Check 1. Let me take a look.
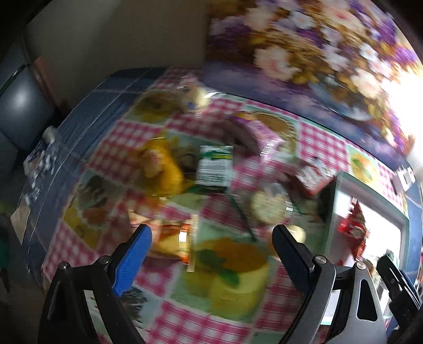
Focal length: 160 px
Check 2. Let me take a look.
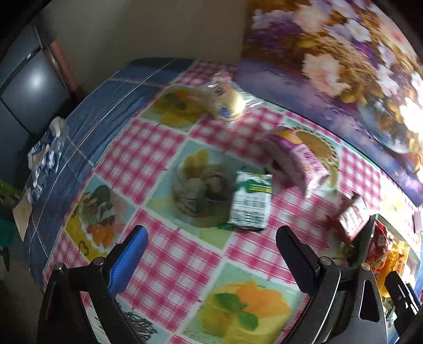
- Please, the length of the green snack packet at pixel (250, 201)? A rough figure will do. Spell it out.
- sixty-four millimetres
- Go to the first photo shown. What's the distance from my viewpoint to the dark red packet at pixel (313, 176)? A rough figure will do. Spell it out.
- two hundred four millimetres
